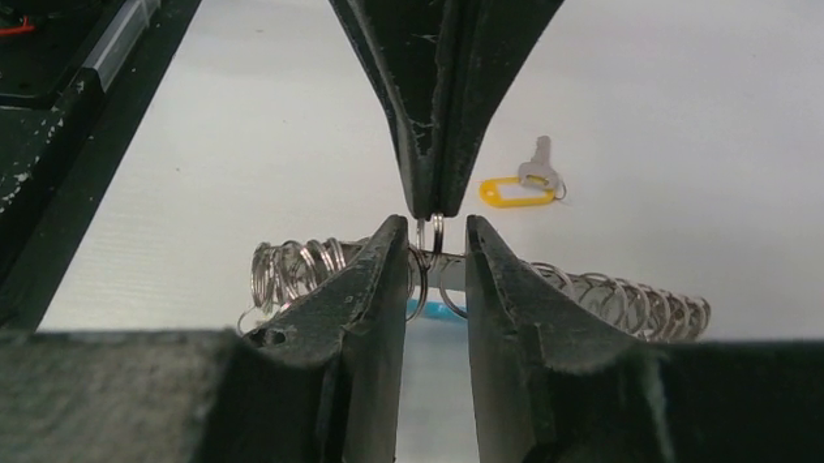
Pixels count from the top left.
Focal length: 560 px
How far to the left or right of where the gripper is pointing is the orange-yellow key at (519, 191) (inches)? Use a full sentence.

In the left-right direction, the orange-yellow key at (519, 191) is displaced from the claw by 2.0 inches to the right.

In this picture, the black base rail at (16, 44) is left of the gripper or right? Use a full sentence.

Horizontally, the black base rail at (16, 44) is offset from the gripper to the left.

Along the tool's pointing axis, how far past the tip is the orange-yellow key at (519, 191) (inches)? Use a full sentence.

Ignoring sideways offset, the orange-yellow key at (519, 191) is ahead of the fingertips along the gripper's axis by 4.9 inches.

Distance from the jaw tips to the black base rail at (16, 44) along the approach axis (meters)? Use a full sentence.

The along-axis distance from the fingertips to the black base rail at (16, 44) works out to 0.198 meters.

